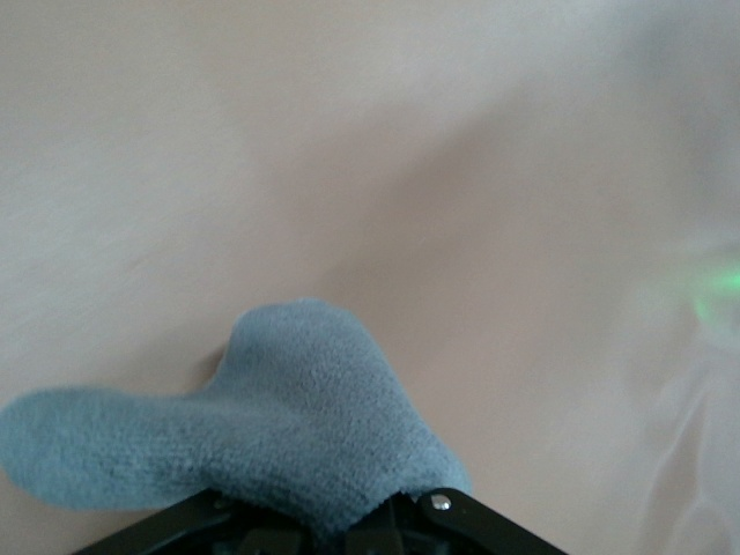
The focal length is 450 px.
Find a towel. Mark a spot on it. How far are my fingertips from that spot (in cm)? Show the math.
Where the fingertips would meet: at (345, 451), depth ≈ 16.4 cm
Towel: at (304, 428), depth ≈ 12.2 cm
Forward = object depth - fingertip depth = 12.2 - 16.4 = -4.2 cm
Right of the fingertips ≈ -0.8 cm
Down from the fingertips ≈ -2.2 cm
Total distance = √(forward² + right² + down²) = √((-4.2)² + (-0.8)² + (-2.2)²) = 4.8 cm
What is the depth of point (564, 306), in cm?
50.2
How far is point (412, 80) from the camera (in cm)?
41.0
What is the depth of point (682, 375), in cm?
64.0
